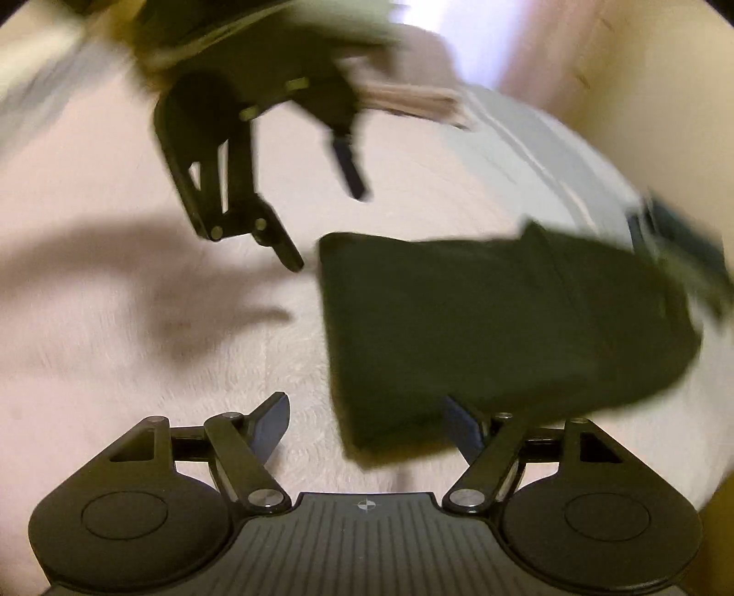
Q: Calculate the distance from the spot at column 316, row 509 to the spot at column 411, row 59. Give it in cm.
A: Measured in 3D, the distance from the spot at column 316, row 509 to the spot at column 411, row 59 is 82.2 cm.
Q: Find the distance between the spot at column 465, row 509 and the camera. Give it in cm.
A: The estimated depth of the spot at column 465, row 509 from the camera is 5.5 cm.
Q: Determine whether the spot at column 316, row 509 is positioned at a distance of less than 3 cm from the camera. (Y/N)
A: N.
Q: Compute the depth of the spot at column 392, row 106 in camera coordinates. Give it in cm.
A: Seen from the camera, the spot at column 392, row 106 lies at a depth of 62.3 cm.
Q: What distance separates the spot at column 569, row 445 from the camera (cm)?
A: The range from the camera to the spot at column 569, row 445 is 7.0 cm.
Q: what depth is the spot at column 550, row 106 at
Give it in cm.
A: Seen from the camera, the spot at column 550, row 106 lies at a depth of 149.7 cm.
